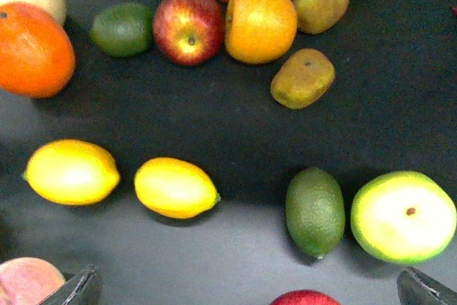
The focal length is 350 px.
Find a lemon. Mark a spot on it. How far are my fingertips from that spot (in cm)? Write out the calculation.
Where the fingertips would meet: pixel (245, 279), depth: about 10.0 cm
Lemon: pixel (72, 171), depth: about 32.0 cm
Ahead = object depth - fingertip depth = 32.0 - 10.0 = 22.0 cm
Right of the fingertips: about -14.4 cm
Down from the fingertips: about -5.0 cm
Straight-line distance = sqrt(ahead^2 + right^2 + down^2) = sqrt(22.0^2 + (-14.4)^2 + (-5.0)^2) = 26.8 cm
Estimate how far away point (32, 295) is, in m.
0.279
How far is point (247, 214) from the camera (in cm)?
34.9
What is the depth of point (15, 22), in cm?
33.5
